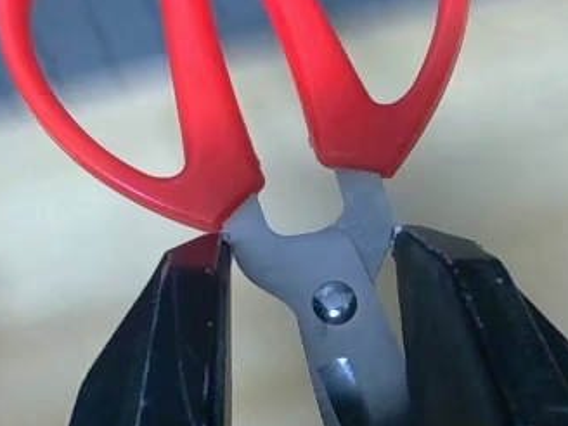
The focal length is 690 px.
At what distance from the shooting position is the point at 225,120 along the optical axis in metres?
0.107

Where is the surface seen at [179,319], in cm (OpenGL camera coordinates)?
(-1.2, -1.2, -7.7)

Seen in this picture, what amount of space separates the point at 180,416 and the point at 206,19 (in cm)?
6.8

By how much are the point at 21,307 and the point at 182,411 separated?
0.649 ft

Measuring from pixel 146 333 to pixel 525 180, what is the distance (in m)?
0.196

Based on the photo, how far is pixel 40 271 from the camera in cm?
25.2

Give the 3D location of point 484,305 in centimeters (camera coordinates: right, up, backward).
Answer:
(2.2, -1.0, -7.8)

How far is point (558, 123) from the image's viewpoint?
25.3 cm

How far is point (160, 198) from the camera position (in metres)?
0.107

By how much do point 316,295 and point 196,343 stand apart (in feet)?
0.102

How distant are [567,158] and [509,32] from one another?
6.4 centimetres

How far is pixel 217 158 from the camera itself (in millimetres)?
106

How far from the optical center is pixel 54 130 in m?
0.112

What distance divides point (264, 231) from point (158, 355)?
1.42 inches

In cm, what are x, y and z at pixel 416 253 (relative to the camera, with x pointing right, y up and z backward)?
(1.8, -0.5, -9.3)

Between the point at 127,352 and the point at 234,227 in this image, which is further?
the point at 234,227

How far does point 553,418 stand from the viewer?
0.067 metres

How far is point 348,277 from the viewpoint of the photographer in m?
0.102

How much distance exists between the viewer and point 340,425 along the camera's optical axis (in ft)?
0.309
